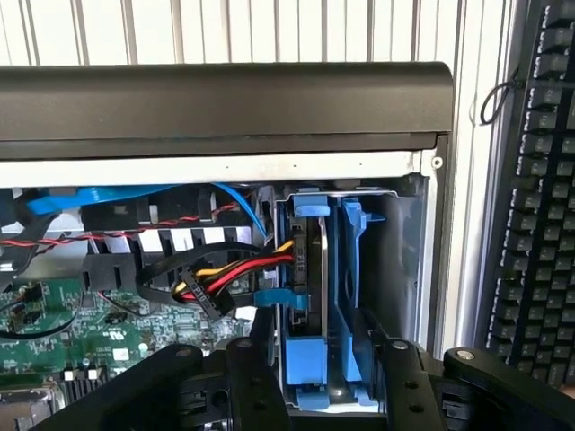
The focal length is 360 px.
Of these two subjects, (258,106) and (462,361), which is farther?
(258,106)

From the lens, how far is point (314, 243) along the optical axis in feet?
0.583

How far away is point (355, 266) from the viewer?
8.03 inches

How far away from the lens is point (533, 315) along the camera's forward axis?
328 millimetres

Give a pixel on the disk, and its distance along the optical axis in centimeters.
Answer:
(310, 296), 18.3 centimeters

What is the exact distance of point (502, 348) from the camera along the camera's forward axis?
0.334 meters

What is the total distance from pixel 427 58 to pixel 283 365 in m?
0.281

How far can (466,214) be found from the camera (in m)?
0.343

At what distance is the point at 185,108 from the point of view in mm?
142

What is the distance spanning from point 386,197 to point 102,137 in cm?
14.7

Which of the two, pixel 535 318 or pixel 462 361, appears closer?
pixel 462 361

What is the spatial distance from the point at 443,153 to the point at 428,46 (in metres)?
0.206

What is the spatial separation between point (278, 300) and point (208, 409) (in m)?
0.078

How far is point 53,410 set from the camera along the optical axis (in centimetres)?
33.2

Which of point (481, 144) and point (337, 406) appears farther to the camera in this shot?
point (481, 144)

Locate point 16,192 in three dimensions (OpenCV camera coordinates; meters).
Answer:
(-0.133, -0.013, 0.171)

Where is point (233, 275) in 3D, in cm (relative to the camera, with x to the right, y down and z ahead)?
(-2.1, 2.2, 14.1)

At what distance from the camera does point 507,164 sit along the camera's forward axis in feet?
1.054
